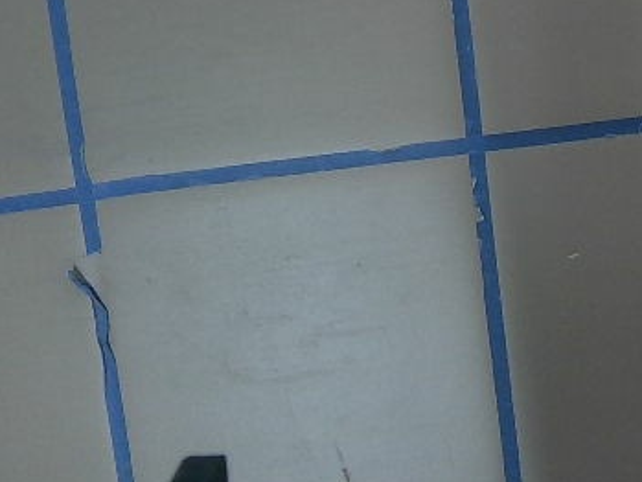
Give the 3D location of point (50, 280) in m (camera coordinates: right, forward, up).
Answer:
(-0.166, 0.554, -0.023)

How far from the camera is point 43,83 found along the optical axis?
1.752 feet

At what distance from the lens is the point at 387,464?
1.780ft

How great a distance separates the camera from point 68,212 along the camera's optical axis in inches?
21.46

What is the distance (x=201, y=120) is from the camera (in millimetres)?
523

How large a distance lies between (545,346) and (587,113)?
0.475ft

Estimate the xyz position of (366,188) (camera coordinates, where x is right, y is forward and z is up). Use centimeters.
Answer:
(2.8, 51.5, 3.2)

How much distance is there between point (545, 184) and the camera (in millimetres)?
500

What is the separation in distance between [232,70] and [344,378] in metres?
0.200

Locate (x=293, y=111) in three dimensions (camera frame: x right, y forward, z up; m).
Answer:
(-0.017, 0.514, 0.078)

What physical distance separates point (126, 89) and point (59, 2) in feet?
0.214

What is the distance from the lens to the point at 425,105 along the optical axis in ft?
1.646

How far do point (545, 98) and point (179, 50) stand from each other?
0.729 feet

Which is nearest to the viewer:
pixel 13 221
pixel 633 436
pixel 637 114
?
pixel 637 114

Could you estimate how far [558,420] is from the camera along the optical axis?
522 millimetres

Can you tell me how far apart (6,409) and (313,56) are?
0.295m

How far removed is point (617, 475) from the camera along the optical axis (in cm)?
52.3

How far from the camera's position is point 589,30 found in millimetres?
481

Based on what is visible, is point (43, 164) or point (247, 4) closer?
point (247, 4)

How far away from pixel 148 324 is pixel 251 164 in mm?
120

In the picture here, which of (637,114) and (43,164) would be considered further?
(43,164)

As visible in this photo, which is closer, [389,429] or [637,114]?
[637,114]

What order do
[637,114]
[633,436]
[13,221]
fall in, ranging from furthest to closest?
1. [13,221]
2. [633,436]
3. [637,114]
